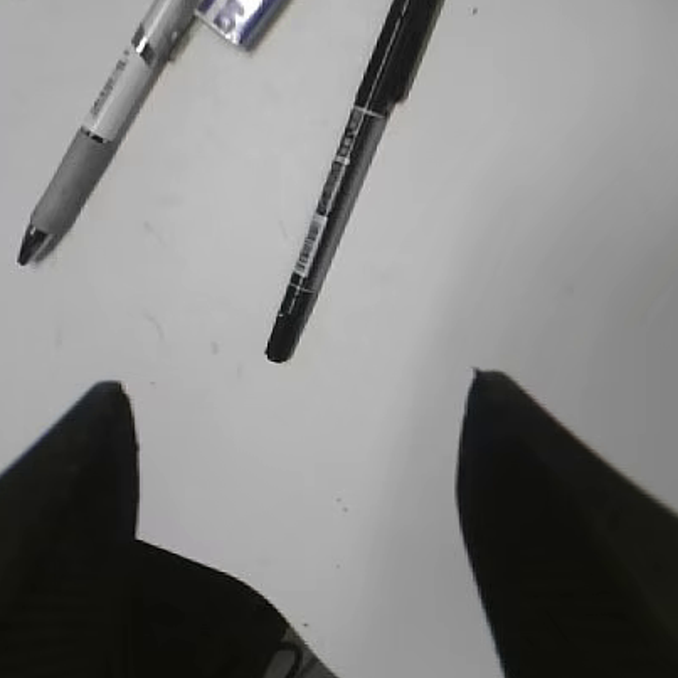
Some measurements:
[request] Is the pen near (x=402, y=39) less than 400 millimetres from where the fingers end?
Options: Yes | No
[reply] Yes
